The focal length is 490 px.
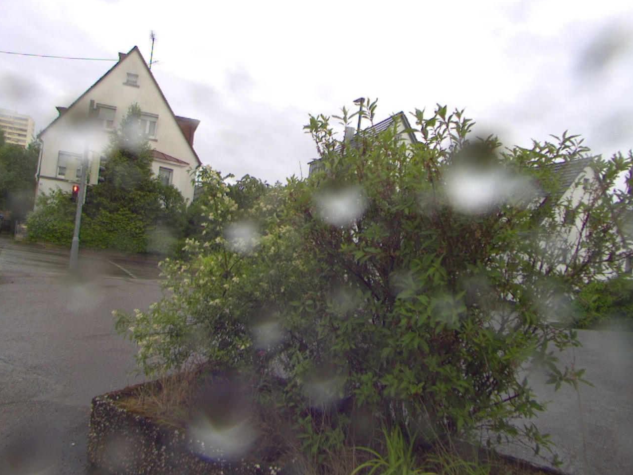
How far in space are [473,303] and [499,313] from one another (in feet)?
0.46

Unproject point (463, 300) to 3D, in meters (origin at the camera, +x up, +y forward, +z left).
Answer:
(-0.26, 2.13, -0.63)

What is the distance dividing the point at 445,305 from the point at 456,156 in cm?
64

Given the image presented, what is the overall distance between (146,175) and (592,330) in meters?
24.8

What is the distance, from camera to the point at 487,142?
7.35 ft

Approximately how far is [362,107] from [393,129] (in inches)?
9.6

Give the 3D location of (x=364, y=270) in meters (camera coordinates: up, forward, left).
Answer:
(-0.14, 2.23, -0.21)

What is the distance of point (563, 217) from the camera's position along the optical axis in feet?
8.47

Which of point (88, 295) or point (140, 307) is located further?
point (88, 295)

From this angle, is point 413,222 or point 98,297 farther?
point 98,297

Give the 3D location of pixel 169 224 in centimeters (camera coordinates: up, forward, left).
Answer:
(64, 2520, 768)

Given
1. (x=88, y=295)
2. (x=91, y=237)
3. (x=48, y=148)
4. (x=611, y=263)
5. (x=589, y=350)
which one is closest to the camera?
(x=589, y=350)

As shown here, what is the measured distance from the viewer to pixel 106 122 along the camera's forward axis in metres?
26.5

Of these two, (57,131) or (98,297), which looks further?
(57,131)

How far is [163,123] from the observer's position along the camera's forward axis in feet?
90.0

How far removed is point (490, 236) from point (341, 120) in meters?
0.97

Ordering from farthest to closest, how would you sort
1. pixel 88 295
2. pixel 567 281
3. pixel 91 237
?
pixel 91 237
pixel 88 295
pixel 567 281

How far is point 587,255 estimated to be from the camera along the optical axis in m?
2.33

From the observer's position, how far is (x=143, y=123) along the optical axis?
82.1ft

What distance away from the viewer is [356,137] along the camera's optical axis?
251 centimetres

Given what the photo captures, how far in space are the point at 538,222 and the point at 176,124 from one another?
27.8 metres

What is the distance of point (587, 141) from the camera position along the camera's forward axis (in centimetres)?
265

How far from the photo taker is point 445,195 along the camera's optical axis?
2444mm
